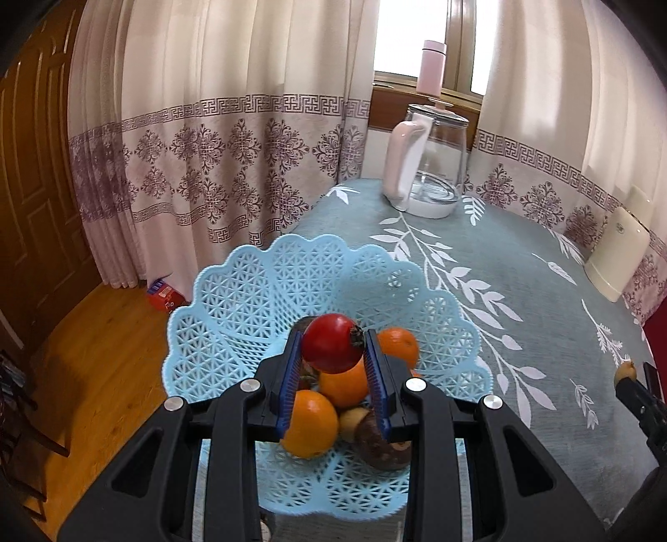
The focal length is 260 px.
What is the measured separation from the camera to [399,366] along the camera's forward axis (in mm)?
93

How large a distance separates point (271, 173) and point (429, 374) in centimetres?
66.7

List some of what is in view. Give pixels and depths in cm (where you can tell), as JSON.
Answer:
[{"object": "light blue lattice basket", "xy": [258, 300], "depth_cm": 20.8}, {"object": "red pomegranate", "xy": [331, 348], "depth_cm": 11.1}, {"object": "wooden floor", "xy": [96, 354]}, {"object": "pink handle", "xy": [399, 163], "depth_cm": 34.9}]

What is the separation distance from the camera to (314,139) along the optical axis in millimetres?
569

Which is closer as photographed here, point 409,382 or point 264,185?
point 409,382

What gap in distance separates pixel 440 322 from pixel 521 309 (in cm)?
16.7

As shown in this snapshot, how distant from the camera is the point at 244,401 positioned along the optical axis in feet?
0.235

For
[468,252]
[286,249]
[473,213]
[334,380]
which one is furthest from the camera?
[473,213]

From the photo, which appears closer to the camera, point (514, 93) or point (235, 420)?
point (235, 420)

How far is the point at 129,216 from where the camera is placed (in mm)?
952

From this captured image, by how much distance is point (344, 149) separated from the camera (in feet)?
1.982

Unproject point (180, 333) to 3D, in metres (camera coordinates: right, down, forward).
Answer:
(-0.093, 0.037, 0.135)

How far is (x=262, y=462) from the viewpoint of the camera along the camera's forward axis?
0.360ft

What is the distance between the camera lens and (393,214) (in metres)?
0.413

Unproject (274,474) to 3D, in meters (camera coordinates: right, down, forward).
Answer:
(-0.030, 0.108, 0.104)

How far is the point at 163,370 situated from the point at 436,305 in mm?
207

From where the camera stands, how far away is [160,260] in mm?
1045

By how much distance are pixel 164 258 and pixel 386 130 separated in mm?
1093
